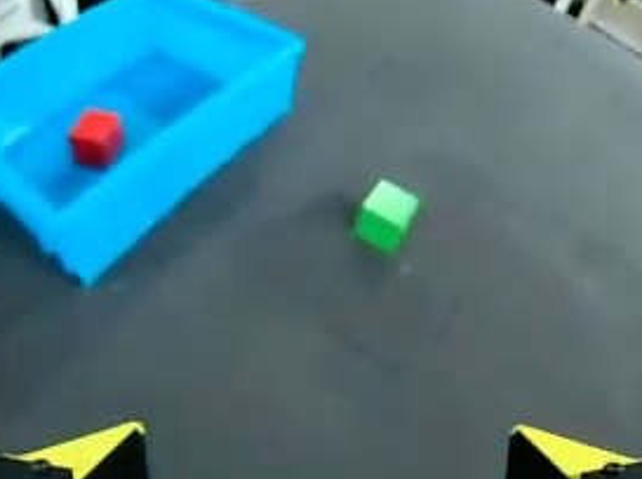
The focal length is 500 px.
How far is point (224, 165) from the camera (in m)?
0.357
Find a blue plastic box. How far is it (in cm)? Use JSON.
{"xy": [198, 73], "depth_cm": 41.0}
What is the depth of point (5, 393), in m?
0.232
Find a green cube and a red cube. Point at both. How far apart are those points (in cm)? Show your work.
Green cube: pixel (386, 214), depth ≈ 31.7 cm
Red cube: pixel (99, 127), depth ≈ 31.8 cm
Offset in the image plane ≈ 20.9 cm
Depth offset = 31.8 − 31.7 = 0.1 cm
Total distance = √(offset in the image plane² + depth offset²) = √(20.9² + 0.1²) = 20.9 cm
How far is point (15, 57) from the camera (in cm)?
29.3
